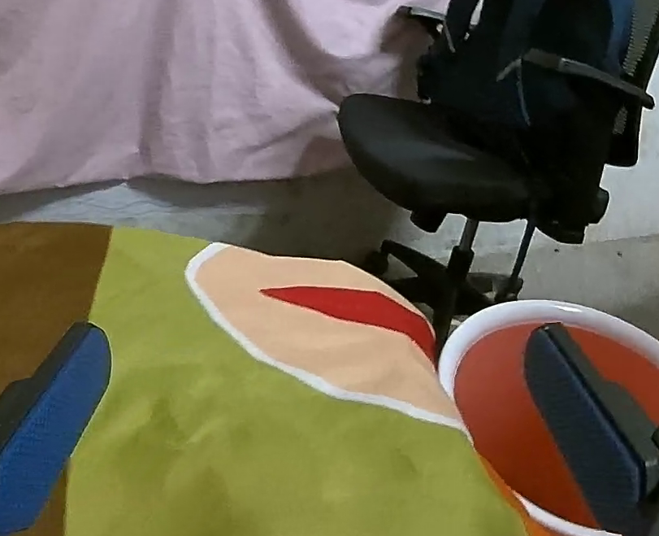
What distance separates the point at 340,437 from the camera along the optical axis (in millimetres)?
247

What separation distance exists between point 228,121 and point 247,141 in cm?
6.2

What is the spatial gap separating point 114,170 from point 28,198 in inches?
8.65

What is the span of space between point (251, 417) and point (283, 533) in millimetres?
71

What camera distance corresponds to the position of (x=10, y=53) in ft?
2.52

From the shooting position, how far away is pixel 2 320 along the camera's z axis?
26.0cm

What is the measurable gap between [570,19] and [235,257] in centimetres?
61.3

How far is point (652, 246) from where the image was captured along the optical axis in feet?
6.07

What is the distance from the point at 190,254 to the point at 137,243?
1.64 inches

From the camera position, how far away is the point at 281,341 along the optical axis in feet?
0.99

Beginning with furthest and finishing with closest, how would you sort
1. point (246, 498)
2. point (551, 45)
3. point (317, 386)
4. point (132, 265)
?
point (551, 45)
point (132, 265)
point (317, 386)
point (246, 498)

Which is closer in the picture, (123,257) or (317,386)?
(317,386)

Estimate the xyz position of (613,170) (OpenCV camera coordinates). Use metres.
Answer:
(1.063, -0.323, 1.615)

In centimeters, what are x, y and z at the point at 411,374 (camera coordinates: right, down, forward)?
(5.0, 6.6, 29.8)

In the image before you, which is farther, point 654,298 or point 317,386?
point 654,298

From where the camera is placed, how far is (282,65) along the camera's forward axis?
100.2cm

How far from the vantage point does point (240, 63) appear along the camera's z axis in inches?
38.17

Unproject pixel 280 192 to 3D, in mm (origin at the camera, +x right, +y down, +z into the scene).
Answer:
(-118, -183, 1198)

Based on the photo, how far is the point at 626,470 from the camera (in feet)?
0.22

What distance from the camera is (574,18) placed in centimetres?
61.5

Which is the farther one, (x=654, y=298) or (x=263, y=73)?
(x=654, y=298)

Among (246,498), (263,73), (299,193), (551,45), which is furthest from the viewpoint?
(299,193)

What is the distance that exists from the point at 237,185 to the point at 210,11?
0.41m
